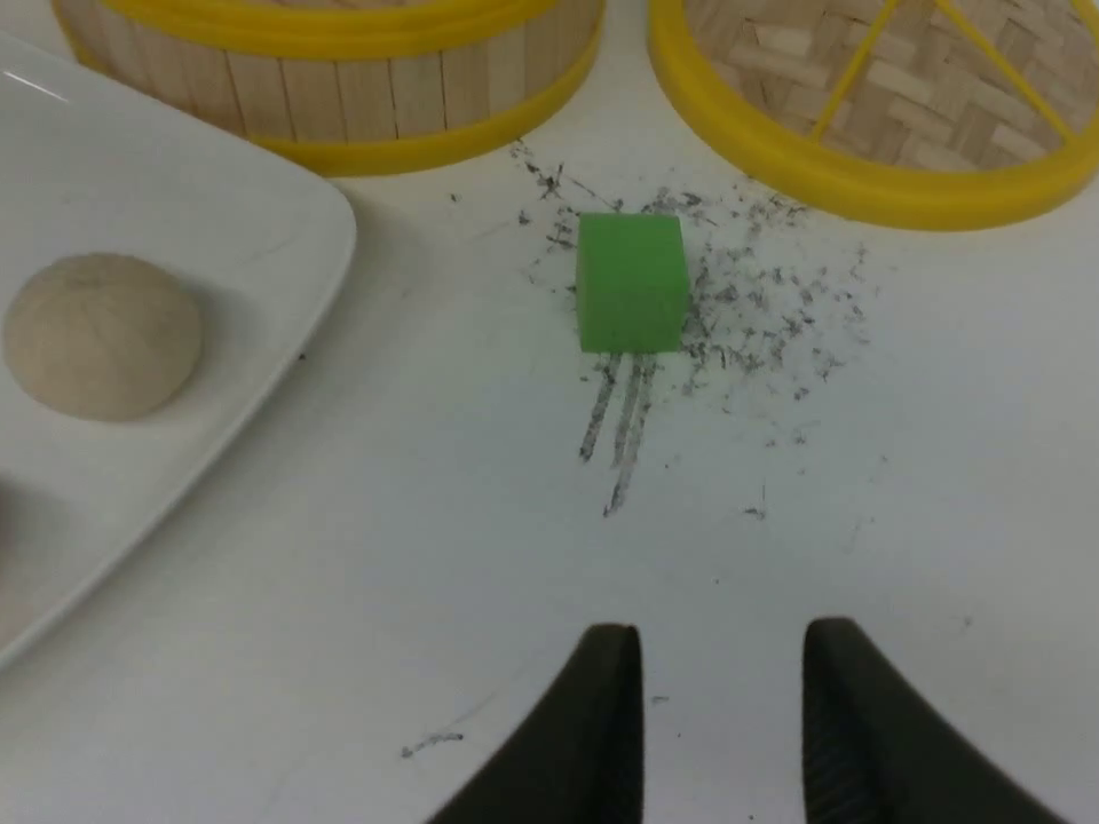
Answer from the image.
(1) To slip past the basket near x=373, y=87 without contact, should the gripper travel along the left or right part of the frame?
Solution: right
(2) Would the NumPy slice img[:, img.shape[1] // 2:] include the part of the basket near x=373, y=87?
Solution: no
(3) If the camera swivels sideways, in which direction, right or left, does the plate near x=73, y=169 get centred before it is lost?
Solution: left
